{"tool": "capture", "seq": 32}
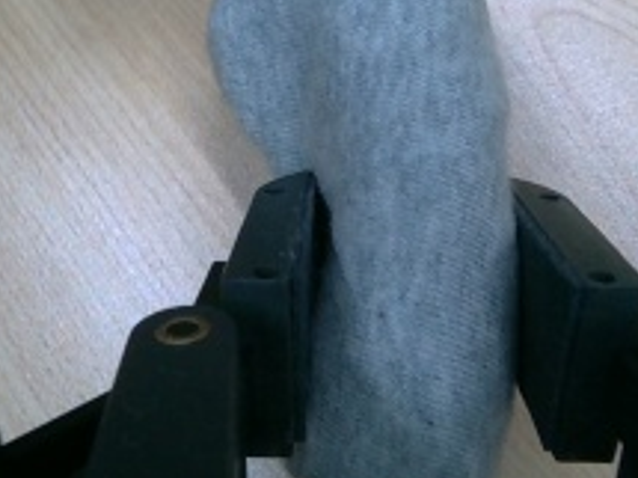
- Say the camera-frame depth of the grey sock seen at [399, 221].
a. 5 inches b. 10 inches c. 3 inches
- c
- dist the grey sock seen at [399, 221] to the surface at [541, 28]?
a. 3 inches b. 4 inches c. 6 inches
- a
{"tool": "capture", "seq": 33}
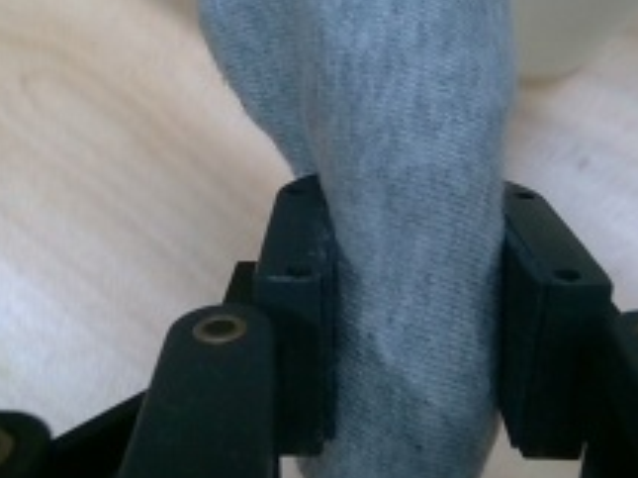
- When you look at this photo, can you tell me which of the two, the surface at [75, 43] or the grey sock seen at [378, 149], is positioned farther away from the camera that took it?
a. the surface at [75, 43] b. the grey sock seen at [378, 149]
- a
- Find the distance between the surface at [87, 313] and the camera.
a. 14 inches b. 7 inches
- b
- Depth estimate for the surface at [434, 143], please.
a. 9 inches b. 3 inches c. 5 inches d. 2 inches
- b
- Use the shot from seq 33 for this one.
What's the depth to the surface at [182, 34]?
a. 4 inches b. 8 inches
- b
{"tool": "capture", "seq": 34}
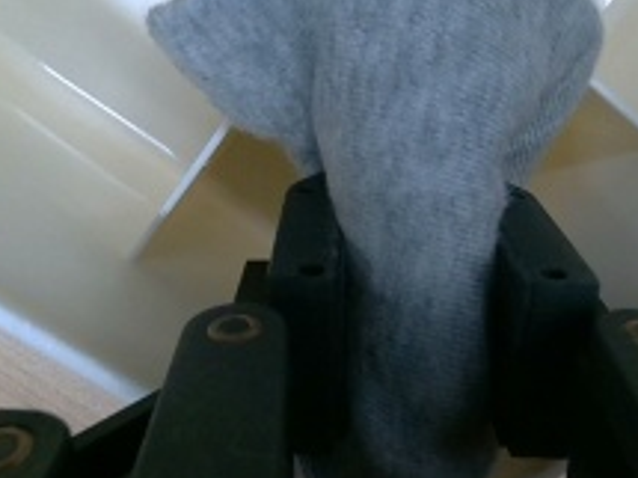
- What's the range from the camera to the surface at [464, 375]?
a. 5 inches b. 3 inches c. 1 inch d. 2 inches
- b
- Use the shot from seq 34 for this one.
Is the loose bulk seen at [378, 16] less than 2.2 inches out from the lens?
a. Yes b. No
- b
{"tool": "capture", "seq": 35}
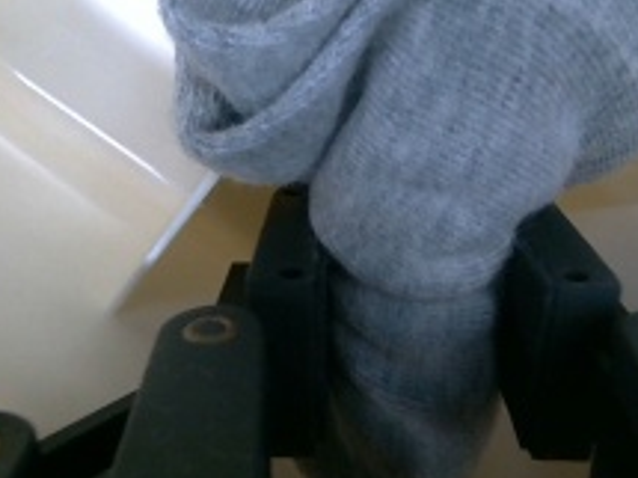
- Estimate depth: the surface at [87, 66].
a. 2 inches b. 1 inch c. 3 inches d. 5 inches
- d
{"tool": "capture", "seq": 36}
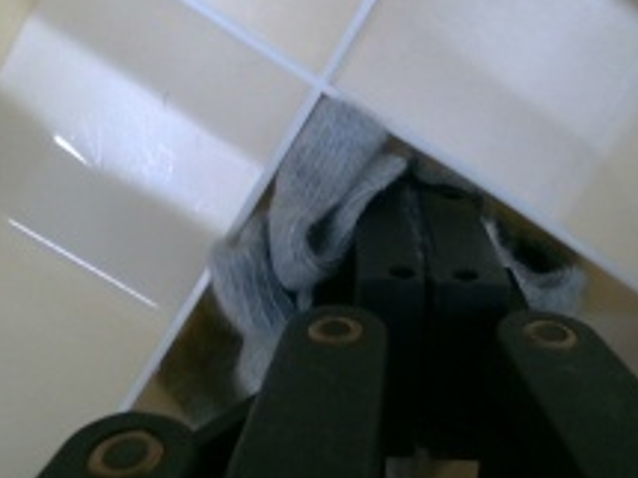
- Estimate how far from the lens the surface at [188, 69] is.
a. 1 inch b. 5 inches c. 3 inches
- b
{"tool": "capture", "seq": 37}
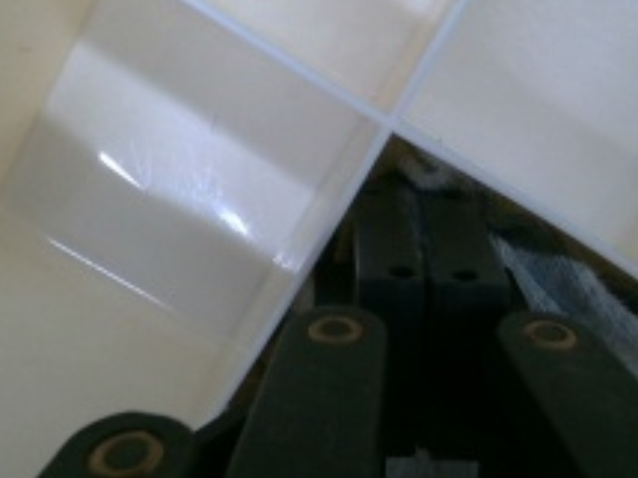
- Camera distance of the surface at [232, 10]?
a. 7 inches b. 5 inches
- b
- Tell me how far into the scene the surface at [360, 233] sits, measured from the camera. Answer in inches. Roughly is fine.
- 3 inches
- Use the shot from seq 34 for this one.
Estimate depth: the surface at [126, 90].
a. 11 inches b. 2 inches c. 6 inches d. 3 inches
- c
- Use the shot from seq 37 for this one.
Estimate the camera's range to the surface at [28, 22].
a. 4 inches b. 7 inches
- a
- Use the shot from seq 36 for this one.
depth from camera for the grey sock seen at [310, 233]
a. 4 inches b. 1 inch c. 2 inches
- a
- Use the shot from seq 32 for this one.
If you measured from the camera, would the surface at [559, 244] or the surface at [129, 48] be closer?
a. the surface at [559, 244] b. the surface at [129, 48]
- a
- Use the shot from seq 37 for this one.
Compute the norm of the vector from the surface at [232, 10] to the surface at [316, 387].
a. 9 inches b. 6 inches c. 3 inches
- c
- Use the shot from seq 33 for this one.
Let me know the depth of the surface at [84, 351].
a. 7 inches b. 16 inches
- a
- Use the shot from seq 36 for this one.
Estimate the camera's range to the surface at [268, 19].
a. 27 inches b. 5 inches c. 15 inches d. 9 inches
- b
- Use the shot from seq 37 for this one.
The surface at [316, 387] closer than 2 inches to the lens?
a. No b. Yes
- a
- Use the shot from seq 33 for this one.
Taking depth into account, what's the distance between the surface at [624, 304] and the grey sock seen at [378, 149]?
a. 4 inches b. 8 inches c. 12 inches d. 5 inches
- d
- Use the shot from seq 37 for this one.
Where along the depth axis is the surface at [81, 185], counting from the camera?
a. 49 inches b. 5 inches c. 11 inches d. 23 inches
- b
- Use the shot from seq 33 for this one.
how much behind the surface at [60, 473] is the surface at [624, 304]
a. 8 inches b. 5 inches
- b
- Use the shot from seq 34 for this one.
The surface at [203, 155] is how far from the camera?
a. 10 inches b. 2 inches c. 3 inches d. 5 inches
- d
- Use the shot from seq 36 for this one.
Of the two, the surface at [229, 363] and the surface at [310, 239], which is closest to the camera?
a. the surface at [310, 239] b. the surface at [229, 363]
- a
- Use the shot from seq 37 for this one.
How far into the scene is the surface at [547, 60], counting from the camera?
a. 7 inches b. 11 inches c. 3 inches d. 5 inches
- d
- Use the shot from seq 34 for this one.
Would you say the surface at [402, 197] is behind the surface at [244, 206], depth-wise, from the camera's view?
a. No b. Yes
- a
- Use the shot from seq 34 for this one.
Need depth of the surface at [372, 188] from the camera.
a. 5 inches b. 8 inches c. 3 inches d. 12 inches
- c
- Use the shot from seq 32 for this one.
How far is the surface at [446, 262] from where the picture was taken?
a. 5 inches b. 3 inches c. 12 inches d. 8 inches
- b
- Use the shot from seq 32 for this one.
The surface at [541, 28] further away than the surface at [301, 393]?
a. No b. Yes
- b
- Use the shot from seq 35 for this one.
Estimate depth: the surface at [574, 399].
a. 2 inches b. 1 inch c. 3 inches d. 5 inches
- c
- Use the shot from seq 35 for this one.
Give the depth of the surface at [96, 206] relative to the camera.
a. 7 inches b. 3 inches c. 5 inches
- c
